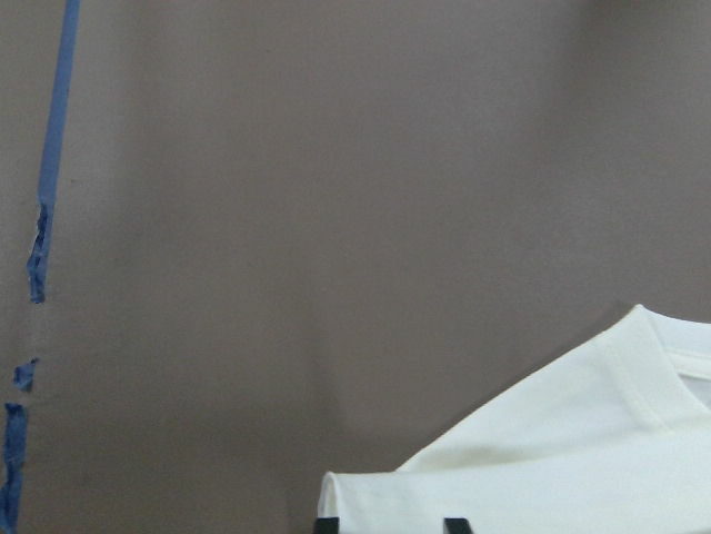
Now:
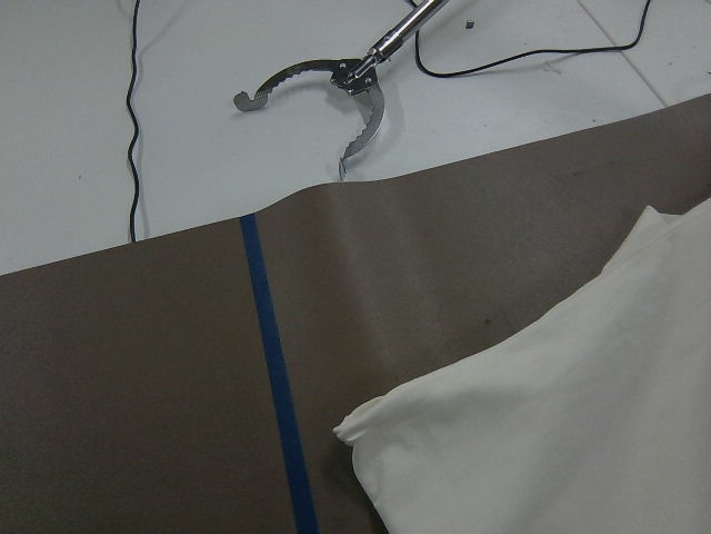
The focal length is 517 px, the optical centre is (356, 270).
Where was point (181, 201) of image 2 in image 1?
out of view
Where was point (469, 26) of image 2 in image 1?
out of view
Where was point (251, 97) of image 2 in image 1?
out of view
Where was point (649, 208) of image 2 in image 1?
out of view
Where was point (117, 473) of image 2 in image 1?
out of view
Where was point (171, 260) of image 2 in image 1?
out of view
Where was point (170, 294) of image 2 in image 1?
out of view
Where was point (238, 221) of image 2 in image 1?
out of view
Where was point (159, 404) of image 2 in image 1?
out of view
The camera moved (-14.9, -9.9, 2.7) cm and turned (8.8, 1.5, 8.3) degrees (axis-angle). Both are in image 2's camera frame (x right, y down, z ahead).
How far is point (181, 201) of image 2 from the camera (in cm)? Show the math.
Match in image 1: out of view, so can't triangulate
Estimated depth ≈ 48.5 cm
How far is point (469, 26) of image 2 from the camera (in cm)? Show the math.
Match in image 1: out of view, so can't triangulate
Estimated depth ≈ 58.7 cm
